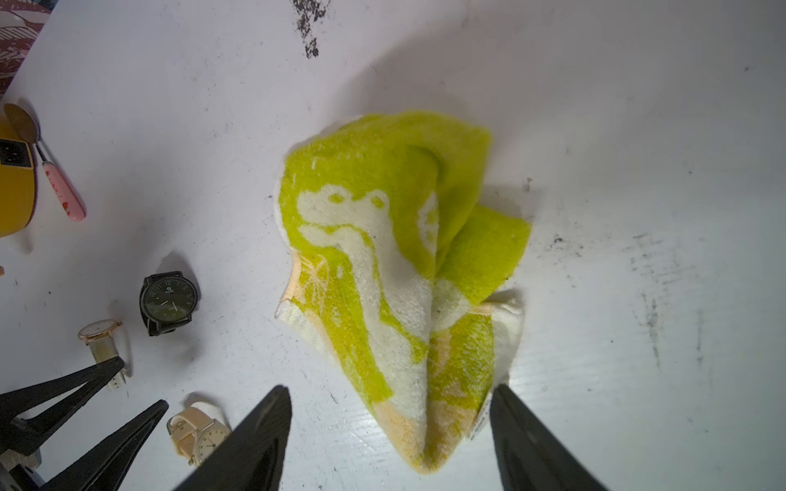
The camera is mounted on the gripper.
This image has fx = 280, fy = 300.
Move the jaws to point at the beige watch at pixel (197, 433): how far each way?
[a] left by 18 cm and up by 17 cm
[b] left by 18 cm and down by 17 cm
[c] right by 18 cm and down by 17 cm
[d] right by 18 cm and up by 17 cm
b

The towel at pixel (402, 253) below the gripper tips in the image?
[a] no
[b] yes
a

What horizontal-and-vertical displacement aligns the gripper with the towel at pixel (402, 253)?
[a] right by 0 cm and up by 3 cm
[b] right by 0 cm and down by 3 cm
a

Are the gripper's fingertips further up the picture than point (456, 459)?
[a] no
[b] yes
b

